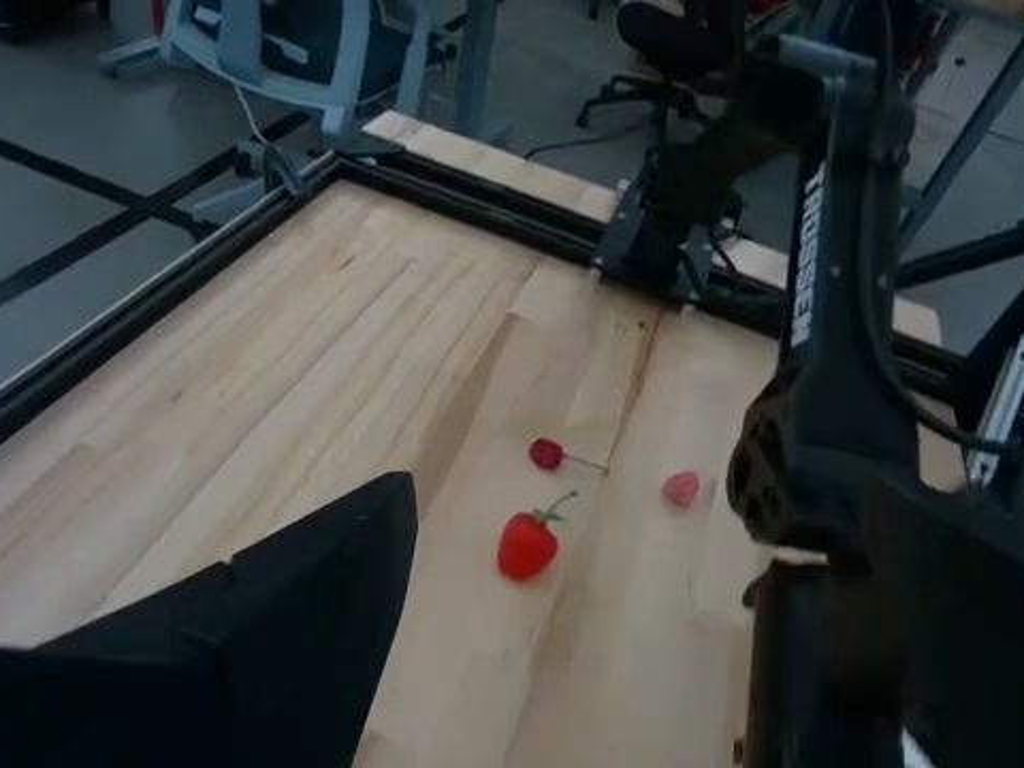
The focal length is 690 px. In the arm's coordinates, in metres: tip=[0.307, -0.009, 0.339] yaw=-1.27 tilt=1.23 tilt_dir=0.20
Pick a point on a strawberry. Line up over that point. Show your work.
Strawberry: pixel (528, 545)
Spot straight below the gripper: below the picture
Offset right in the picture ≈ 0.036 m
Offset up in the picture ≈ 0.221 m
Picture right, in the arm's axes = (cos(yaw), sin(yaw)) = (cos(-1.27), sin(-1.27)) = (0.296, -0.955)
Picture up, in the arm's axes = (-sin(yaw), cos(yaw)) = (0.955, 0.296)
Move = offset right × picture right + offset up × picture up = 0.036 × (0.296, -0.955) + 0.221 × (0.955, 0.296) = (0.222, 0.031) m
Goal = tip + move = (0.307, -0.009) + (0.222, 0.031) = (0.529, 0.022) m
Distance to move = √(0.222² + 0.031²) = 0.224 m
Already lined up (within 0.02 m)? 0.224 ≥ 0.02, so no
